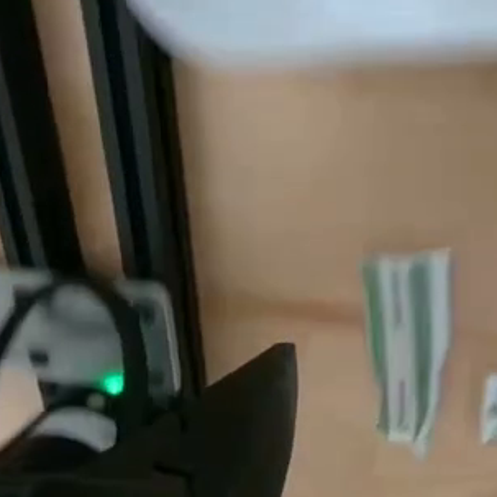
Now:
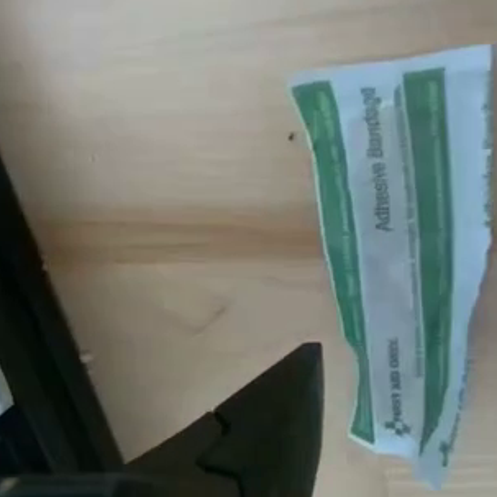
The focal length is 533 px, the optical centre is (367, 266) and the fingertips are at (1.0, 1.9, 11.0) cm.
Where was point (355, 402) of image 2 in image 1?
[379, 410]
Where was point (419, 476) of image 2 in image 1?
[408, 455]
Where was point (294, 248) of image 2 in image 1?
[351, 323]
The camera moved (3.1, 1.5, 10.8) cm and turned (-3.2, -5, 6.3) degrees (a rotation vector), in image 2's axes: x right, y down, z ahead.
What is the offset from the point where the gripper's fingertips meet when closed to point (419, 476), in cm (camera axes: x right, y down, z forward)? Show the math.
In image 1: (408, 455)
Lens distortion: small
Corrected for the turn = (408, 455) rotated by (3.2, 5, -6.3) degrees = (473, 416)
Disparity in y = 416 − 476 = -60 px
Pixels from centre = 416 − 266 = 150 px
Depth = (focal length × move down − pixels from centre × move ahead) ÷ disparity = (533 × 1.5 − 150 × 10.8) ÷ (-60) = (799.5 − 1620) ÷ (-60) = -820.5 ÷ (-60) = 13.7 cm
Right of the camera = (x − centre x) × depth ÷ focal length = (419 − 367) × 13.7 ÷ 533 = 1.3 cm
Down from the camera = (y − centre y) × depth ÷ focal length = (476 − 266) × 13.7 ÷ 533 = 5.4 cm
From the fingertips = (right, down, depth) − fingertips = (1.3, 5.4, 13.7) − (1.0, 1.9, 11.0) = (0.3, 3.5, 2.7) cm
Between the fingers? no
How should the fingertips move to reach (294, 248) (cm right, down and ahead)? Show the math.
In image 1: (351, 323)
Lens distortion: small
Corrected for the turn = (351, 323) rotated by (3.2, 5, -6.3) degrees = (402, 292)
Disparity in x = 402 − 294 = 108 px
Pixels from centre = 402 − 367 = 35 px
Depth = (focal length × move right − pixels from centre × move ahead) ÷ disparity = (533 × 3.1 − 35 × 10.8) ÷ 108 = (1652.3 − 378) ÷ 108 = 1274.3 ÷ 108 = 11.8 cm
Right of the camera = (x − centre x) × depth ÷ focal length = (294 − 367) × 11.8 ÷ 533 = -1.6 cm
Down from the camera = (y − centre y) × depth ÷ focal length = (248 − 266) × 11.8 ÷ 533 = -0.4 cm
From the fingertips = (right, down, depth) − fingertips = (-1.6, -0.4, 11.8) − (1.0, 1.9, 11.0) = (-2.6, -2.3, 0.8) cm
Between the fingers? no
